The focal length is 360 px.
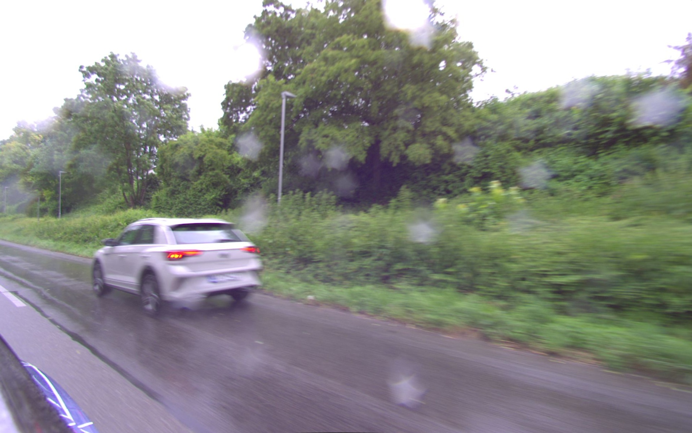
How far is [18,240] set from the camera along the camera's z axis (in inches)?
1104

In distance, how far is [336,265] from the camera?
7.64 m

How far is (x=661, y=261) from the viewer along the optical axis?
14.2 feet

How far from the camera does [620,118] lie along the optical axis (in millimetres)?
10735

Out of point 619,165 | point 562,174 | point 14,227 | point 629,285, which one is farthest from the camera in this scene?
point 14,227

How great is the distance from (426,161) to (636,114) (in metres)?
6.20

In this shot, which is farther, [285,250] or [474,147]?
[474,147]

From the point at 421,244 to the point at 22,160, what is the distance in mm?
77227

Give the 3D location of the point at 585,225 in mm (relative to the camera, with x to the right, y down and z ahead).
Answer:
(4322, 176, 6358)

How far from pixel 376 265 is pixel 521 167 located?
30.0 ft

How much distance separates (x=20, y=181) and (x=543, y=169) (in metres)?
76.6

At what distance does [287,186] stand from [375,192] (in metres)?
5.05

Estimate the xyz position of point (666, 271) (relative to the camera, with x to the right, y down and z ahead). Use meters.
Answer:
(3.83, 0.64, 4.22)

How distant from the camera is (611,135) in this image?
1109cm

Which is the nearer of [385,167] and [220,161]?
[385,167]

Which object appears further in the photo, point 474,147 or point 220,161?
point 220,161

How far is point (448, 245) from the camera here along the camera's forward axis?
6.15 metres

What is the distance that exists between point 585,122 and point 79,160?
37539 mm

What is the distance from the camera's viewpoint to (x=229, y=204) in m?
26.2

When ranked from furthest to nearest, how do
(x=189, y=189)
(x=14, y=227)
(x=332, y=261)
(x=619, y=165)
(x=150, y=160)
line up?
(x=14, y=227)
(x=150, y=160)
(x=189, y=189)
(x=619, y=165)
(x=332, y=261)

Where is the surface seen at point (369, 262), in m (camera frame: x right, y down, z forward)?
(0.58, 0.90, 7.11)

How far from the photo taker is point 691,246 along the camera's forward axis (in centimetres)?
408

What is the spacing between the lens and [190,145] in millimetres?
25045
